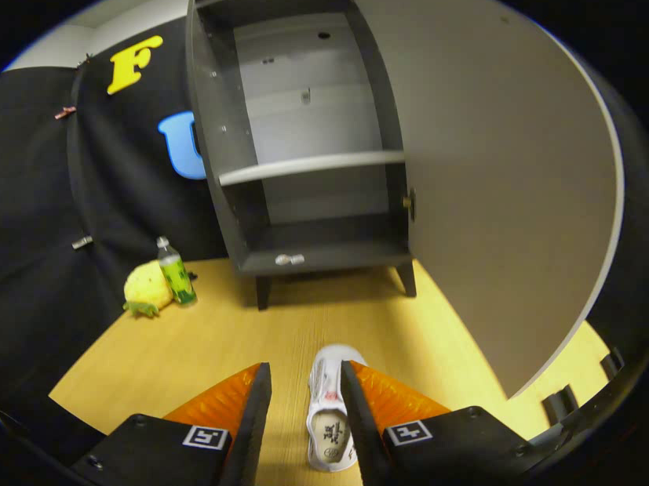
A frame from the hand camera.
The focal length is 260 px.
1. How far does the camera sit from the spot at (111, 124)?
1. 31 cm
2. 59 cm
2
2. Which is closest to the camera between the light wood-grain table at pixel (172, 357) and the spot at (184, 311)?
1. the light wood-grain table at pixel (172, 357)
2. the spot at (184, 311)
1
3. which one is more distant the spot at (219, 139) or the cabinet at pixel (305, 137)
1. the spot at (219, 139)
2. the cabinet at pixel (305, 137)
2
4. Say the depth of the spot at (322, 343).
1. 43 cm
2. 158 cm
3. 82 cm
1
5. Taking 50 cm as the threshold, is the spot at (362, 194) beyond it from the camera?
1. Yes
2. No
1
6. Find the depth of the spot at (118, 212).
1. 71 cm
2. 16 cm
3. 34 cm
1
